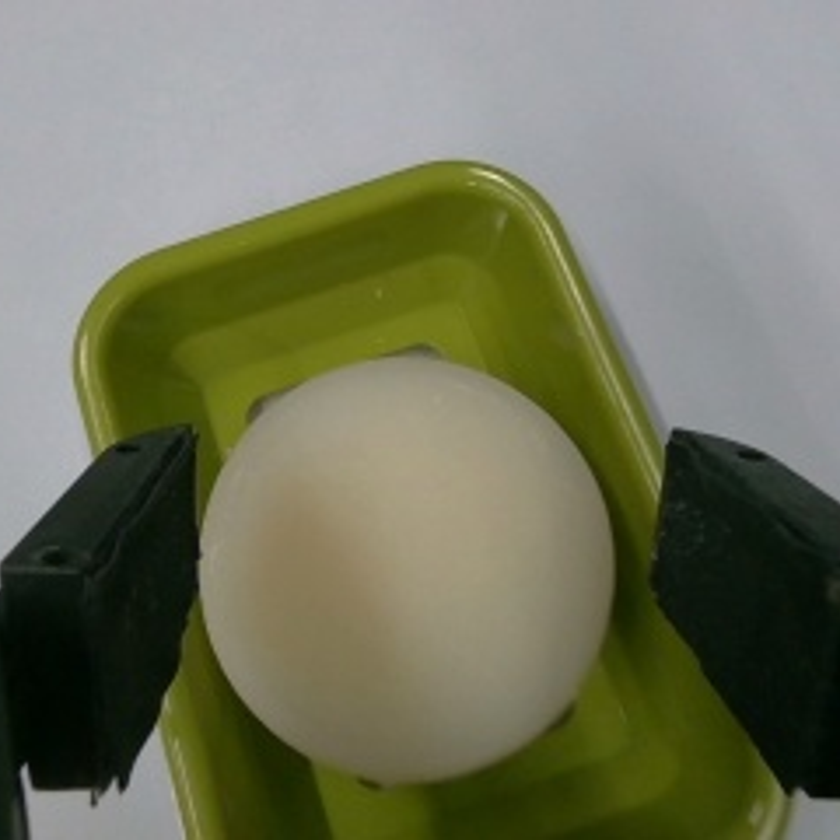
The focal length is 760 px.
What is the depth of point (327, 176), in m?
0.183
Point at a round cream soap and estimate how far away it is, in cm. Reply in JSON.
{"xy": [407, 565], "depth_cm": 11.0}
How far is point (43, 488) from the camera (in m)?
0.167
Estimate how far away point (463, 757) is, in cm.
10.9
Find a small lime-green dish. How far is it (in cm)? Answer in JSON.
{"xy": [313, 295], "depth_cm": 15.4}
